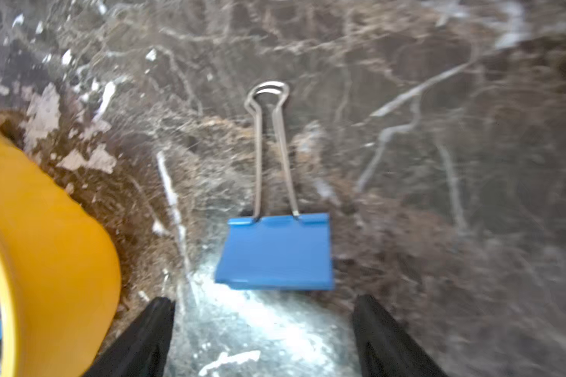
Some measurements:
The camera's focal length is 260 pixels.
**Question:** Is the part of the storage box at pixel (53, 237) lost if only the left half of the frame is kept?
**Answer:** No

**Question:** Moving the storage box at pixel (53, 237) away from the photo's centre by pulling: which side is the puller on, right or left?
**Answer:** Left

